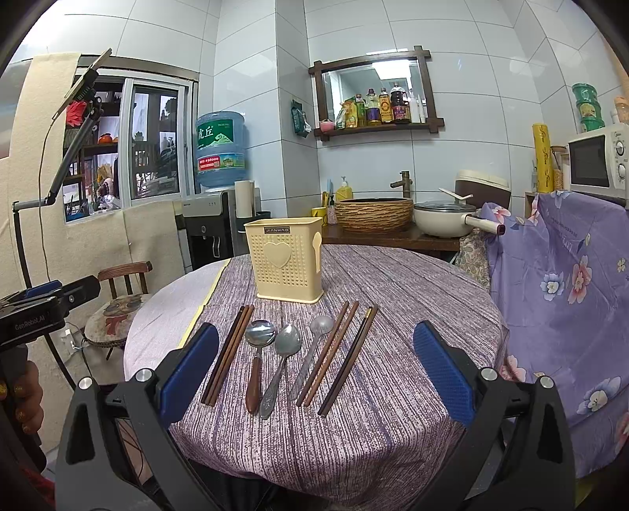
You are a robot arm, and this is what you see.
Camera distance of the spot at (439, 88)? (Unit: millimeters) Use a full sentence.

From the lens, the spot at (439, 88) is about 1004 mm away.

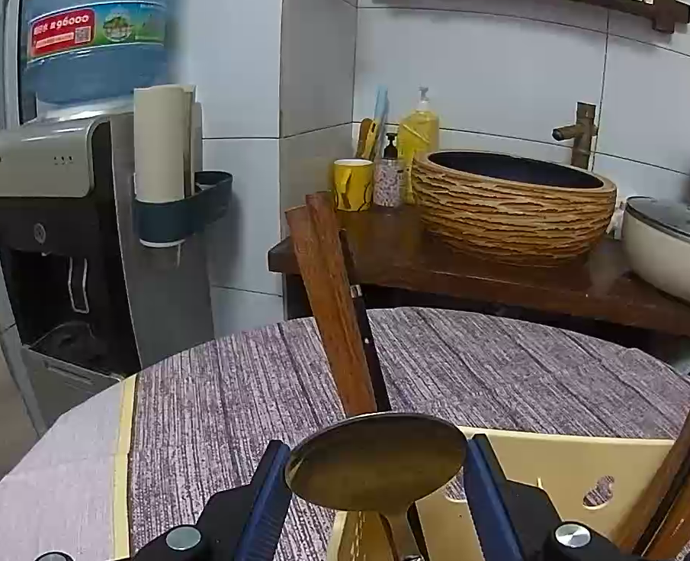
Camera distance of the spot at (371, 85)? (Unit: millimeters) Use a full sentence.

From the lens, the spot at (371, 85) is about 1071 mm away.

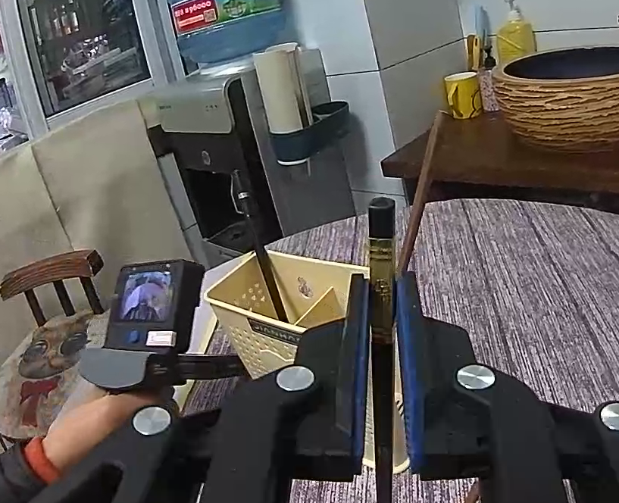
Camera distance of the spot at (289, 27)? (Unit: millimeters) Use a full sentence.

From the lens, the spot at (289, 27) is about 1007 mm away.

